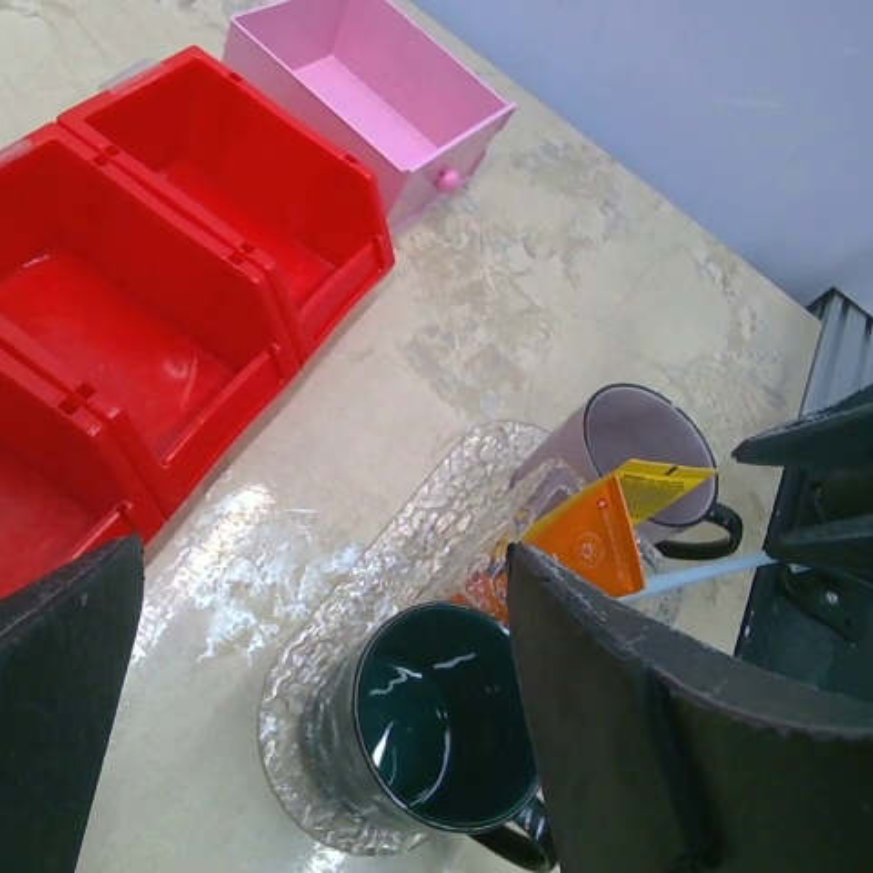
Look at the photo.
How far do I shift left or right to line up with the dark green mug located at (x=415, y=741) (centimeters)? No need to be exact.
Right 4 centimeters
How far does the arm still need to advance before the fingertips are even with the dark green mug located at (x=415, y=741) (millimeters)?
42 millimeters
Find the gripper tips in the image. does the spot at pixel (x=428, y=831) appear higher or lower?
Lower
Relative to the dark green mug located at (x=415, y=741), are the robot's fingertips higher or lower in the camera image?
Higher
